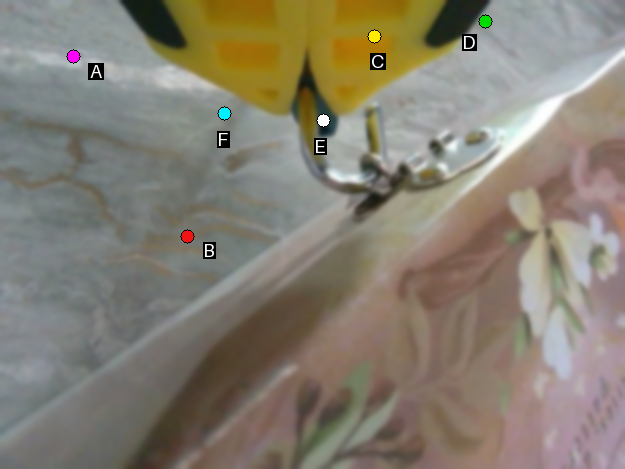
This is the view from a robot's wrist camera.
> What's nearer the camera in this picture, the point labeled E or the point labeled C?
the point labeled C
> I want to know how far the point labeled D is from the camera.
8.2 inches
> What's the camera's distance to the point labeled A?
4.3 inches
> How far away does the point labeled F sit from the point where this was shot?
5.1 inches
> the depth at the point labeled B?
4.7 inches
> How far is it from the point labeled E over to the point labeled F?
2.0 inches
